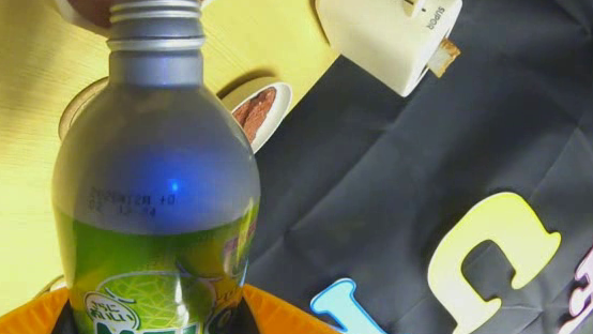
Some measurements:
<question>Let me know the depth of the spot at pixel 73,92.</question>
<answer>240mm</answer>
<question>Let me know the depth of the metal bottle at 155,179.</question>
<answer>78mm</answer>
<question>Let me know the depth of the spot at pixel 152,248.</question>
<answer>82mm</answer>
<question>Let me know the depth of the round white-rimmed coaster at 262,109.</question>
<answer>522mm</answer>
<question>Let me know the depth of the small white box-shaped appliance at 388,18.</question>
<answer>399mm</answer>
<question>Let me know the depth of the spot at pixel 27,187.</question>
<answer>277mm</answer>
